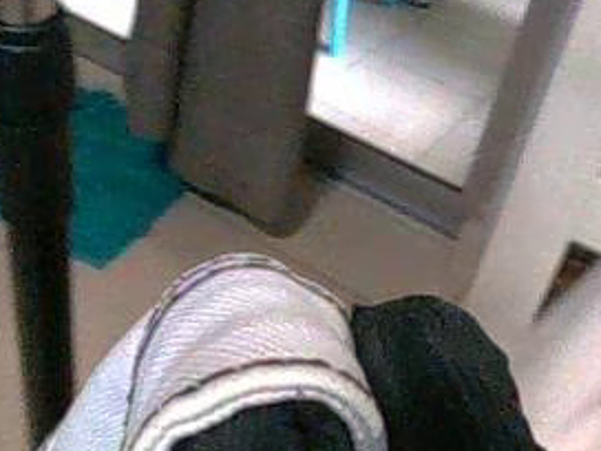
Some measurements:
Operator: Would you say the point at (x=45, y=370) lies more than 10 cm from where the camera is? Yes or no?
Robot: Yes.
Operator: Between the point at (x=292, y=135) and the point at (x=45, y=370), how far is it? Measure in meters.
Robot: 0.786 m.
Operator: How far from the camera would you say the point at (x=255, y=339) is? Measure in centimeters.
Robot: 7.1 cm.
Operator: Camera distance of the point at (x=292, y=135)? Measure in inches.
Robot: 44.2 in.
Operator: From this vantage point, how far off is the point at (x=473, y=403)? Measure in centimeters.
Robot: 7.0 cm.
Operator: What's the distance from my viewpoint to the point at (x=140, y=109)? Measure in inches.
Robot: 46.9 in.
